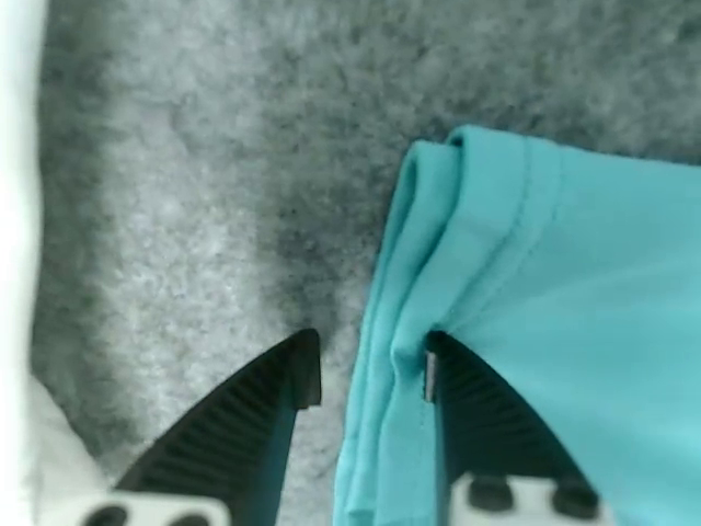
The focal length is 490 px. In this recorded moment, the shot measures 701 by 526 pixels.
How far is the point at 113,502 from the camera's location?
2.88 inches

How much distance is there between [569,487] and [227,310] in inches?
3.62

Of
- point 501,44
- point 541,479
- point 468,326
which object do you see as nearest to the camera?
point 541,479

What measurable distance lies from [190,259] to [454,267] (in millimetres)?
66

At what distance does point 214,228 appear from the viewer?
0.121 m

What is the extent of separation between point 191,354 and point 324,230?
56mm

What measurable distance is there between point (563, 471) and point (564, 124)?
2.84 inches

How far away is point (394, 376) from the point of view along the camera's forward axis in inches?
4.96

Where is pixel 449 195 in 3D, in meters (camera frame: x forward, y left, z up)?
(0.110, -0.022, 0.015)

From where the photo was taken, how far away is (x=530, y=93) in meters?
0.106

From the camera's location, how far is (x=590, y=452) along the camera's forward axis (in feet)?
0.437

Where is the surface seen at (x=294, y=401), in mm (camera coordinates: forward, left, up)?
(114, 13, -31)

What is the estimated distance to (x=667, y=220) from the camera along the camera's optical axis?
0.111 metres

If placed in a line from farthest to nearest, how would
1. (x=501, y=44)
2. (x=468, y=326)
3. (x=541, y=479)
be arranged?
(x=468, y=326), (x=501, y=44), (x=541, y=479)

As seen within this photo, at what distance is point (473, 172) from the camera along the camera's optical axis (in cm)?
10.9

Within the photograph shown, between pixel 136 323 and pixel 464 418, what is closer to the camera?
pixel 464 418

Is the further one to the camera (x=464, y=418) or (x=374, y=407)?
(x=374, y=407)

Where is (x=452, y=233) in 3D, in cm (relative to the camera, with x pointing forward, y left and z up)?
(11.0, -2.3, 0.7)

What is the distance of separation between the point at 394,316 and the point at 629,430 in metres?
0.070

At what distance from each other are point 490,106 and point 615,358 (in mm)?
70

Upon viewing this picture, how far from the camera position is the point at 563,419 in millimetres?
130

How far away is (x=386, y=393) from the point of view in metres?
0.129

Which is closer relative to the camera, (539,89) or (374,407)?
(539,89)
